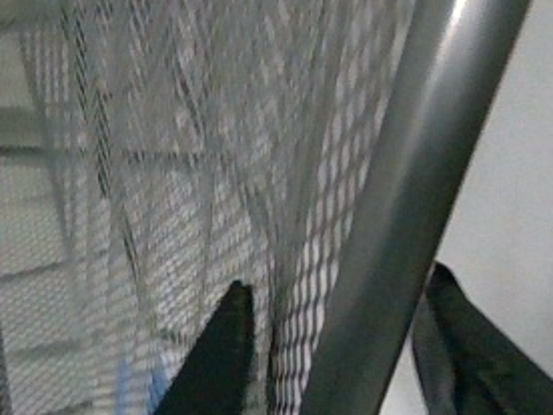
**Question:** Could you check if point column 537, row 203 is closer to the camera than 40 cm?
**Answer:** yes

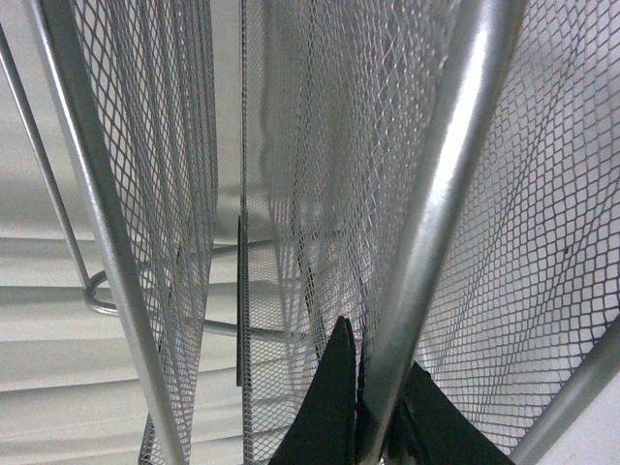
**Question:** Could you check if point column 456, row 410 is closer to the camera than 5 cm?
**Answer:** no

